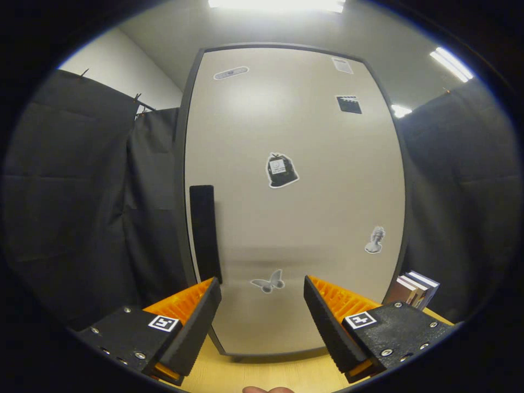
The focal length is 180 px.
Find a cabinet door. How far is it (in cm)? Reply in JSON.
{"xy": [291, 136], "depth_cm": 23.7}
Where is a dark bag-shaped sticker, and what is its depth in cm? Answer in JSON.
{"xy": [282, 170], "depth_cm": 24.0}
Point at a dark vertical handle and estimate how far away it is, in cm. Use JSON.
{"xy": [203, 232], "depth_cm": 22.7}
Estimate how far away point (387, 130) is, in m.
0.23
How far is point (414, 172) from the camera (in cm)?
70.0
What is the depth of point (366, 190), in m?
0.24
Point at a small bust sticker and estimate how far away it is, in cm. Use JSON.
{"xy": [374, 239], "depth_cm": 24.7}
